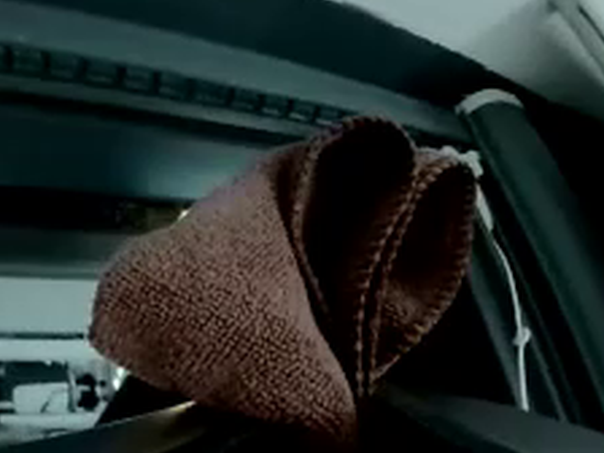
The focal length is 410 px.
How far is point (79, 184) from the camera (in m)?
0.18
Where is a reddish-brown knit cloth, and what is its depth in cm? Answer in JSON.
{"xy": [279, 300], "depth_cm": 8.8}
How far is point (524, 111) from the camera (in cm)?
26.0
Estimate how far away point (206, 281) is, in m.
0.09
